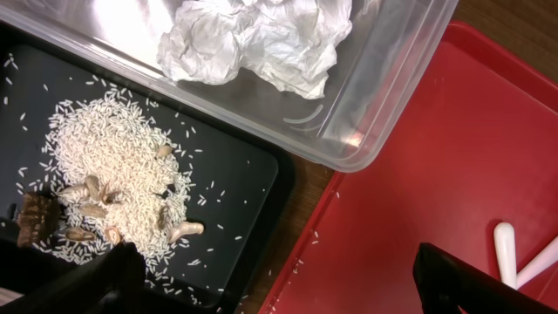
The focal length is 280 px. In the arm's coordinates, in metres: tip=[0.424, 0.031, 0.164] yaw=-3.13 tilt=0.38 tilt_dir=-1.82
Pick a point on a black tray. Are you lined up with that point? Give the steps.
Black tray: pixel (241, 162)
Spot straight below the gripper: (259, 177)
Error right in the image ~ -0.018 m
Error up in the image ~ 0.014 m
Image right, in the arm's axes = (cos(yaw), sin(yaw)) = (cos(-3.13), sin(-3.13)) = (-1.000, -0.012)
Image up, in the arm's axes = (-sin(yaw), cos(yaw)) = (0.012, -1.000)
Move = error right * image right + error up * image up = -0.018 * (-1.000, -0.012) + 0.014 * (0.012, -1.000) = (0.018, -0.014) m
New position = tip + move = (0.424, 0.031) + (0.018, -0.014) = (0.442, 0.017) m
Length of the move = sqrt(0.018**2 + (-0.014)**2) = 0.023 m
Lined up (within 0.02 m)? 0.023 >= 0.02, so no
